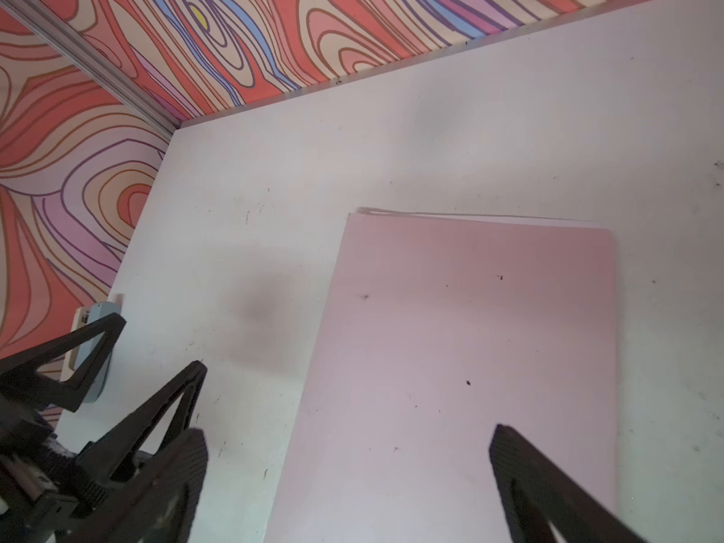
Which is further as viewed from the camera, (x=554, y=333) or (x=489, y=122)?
(x=489, y=122)

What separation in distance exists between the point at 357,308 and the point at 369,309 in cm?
1.4

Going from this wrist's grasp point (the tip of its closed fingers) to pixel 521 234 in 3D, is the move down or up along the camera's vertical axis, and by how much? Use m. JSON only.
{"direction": "up", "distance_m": 0.082}

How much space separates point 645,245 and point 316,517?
343mm

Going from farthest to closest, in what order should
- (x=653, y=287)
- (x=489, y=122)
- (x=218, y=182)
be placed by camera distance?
(x=218, y=182)
(x=489, y=122)
(x=653, y=287)

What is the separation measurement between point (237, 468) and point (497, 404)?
271mm

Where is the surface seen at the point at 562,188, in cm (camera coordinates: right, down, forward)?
(17.7, -7.0, 28.2)

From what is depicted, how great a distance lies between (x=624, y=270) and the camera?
0.244 meters

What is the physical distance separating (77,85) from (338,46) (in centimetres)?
49.9

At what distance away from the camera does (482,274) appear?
0.933 feet

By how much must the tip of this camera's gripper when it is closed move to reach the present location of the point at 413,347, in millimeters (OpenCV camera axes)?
(54, 16, 194)

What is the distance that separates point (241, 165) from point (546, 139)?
1.403 ft

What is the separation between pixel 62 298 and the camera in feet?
1.742

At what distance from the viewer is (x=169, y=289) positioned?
47.0 cm

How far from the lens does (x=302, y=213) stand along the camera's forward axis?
403mm

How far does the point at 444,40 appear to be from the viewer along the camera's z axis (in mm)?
412

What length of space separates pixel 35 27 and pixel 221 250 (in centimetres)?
48.6

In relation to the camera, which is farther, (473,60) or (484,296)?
(473,60)

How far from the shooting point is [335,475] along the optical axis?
278 millimetres

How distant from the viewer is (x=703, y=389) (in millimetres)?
208

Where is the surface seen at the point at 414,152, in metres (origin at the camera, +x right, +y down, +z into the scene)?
(0.060, -0.131, 0.362)

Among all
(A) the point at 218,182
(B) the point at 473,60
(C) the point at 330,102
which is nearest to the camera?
(B) the point at 473,60

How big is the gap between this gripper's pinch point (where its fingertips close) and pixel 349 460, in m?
0.214

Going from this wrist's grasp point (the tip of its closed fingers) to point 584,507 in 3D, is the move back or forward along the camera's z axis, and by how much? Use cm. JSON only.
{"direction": "back", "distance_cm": 3.0}

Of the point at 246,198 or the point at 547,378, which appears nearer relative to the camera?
the point at 547,378

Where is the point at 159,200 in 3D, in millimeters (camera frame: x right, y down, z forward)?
(-396, -130, 573)

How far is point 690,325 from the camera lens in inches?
8.66
